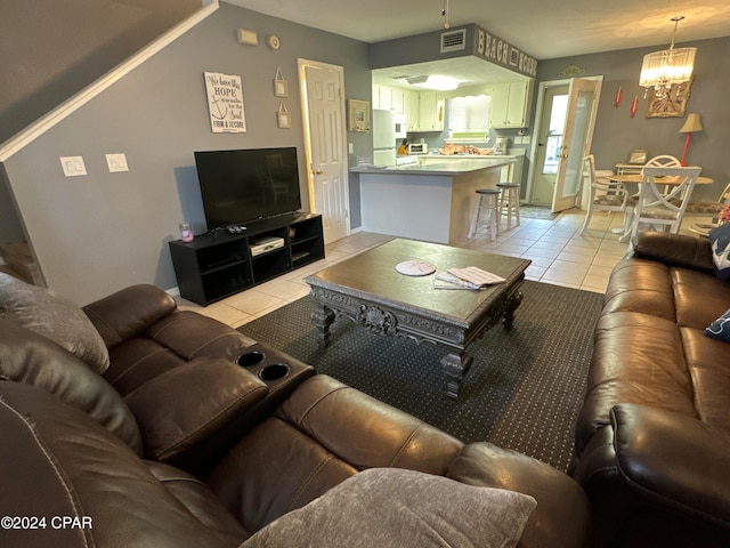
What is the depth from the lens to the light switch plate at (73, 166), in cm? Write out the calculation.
Opposite edges: (61, 166), (85, 166)
Actual size across the line of sight ~ 16.7 cm
Apparent size = 85 - 61 = 24 px
Focal length ~ 360 px
Depth = focal length * actual size / apparent size = 360 * 16.7 / 24 = 250.5 cm
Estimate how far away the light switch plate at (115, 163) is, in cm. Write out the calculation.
Opposite edges: (106, 162), (127, 162)
Actual size across the line of sight ~ 16.0 cm
Apparent size = 127 - 106 = 21 px
Depth = focal length * actual size / apparent size = 360 * 16.0 / 21 = 274.3 cm
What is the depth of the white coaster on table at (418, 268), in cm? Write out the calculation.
Opposite edges: (395, 268), (435, 268)
Actual size across the line of sight ~ 25.4 cm
Apparent size = 435 - 395 = 40 px
Depth = focal length * actual size / apparent size = 360 * 25.4 / 40 = 228.6 cm
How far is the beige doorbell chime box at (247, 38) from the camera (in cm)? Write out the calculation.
Opposite edges: (237, 34), (258, 39)
Actual size across the line of sight ~ 20.0 cm
Apparent size = sqrt((258 - 237)**2 + (39 - 34)**2) = 22 px
Depth = focal length * actual size / apparent size = 360 * 20.0 / 22 = 327.3 cm
